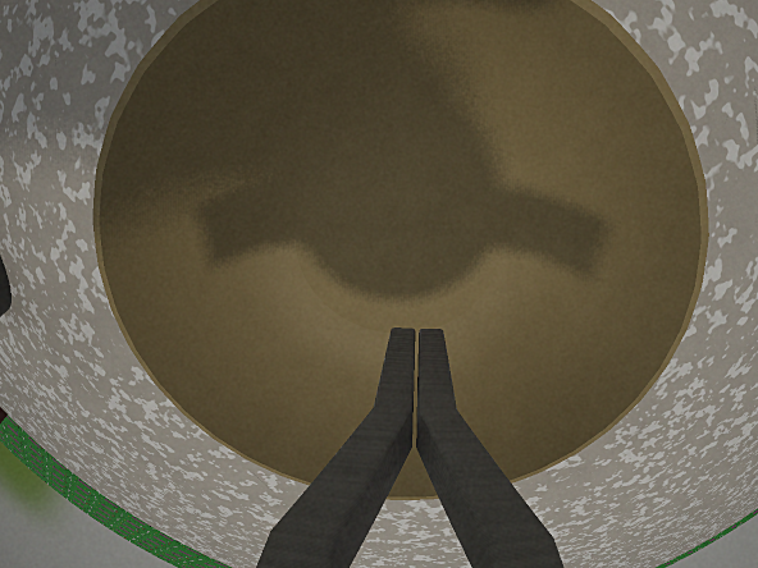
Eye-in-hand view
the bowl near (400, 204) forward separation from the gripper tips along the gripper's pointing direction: 48 millimetres.
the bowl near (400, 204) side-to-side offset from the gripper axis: Left by 7 millimetres.
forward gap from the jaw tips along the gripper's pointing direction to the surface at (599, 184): 29 millimetres.
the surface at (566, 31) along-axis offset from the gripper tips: 9 millimetres.
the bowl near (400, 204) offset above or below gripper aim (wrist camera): Up by 26 millimetres.
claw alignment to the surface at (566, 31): Right by 35 millimetres, up by 85 millimetres.
